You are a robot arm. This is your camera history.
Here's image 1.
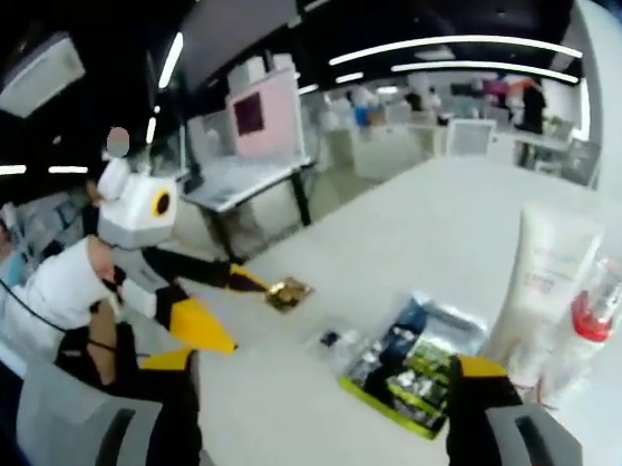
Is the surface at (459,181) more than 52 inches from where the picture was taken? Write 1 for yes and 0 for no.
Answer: 0
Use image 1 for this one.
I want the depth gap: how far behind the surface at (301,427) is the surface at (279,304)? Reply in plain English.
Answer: The surface at (279,304) sits deeper in the scene than the surface at (301,427), by 6.6 inches.
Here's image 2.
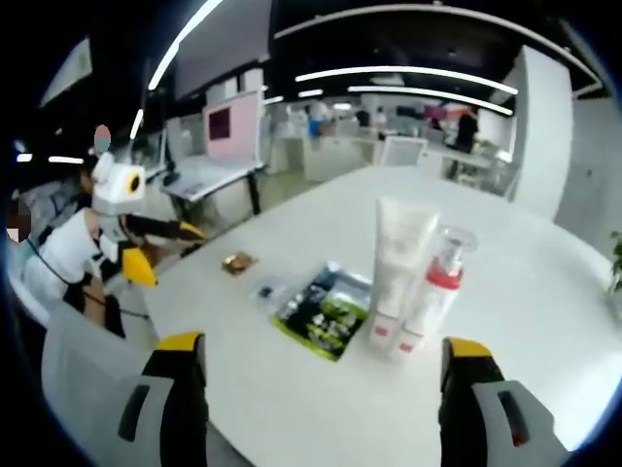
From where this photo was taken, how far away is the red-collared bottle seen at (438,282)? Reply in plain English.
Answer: The red-collared bottle seen at (438,282) is at a depth of 6.8 inches.
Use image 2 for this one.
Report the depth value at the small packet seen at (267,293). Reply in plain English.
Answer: Seen from the camera, the small packet seen at (267,293) lies at a depth of 13.0 inches.
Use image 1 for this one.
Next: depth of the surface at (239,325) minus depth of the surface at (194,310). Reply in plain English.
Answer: From the camera, the surface at (239,325) is more distant than the surface at (194,310) by 6.7 inches.
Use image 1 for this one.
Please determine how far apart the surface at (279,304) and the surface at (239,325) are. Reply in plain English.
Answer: Between the surface at (279,304) and the surface at (239,325), the distance is 2.7 inches.
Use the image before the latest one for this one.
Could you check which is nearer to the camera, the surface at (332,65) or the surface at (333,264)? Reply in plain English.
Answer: In the comparison between the surface at (332,65) and the surface at (333,264), the closer to the camera is the surface at (333,264).
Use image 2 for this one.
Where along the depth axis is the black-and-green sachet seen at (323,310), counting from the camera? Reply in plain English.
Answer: The distance from the camera to the black-and-green sachet seen at (323,310) is 11.6 inches.
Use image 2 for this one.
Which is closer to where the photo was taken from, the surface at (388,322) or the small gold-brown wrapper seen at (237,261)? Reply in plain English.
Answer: Checking the surface at (388,322) against the small gold-brown wrapper seen at (237,261), the one with less depth is the surface at (388,322).
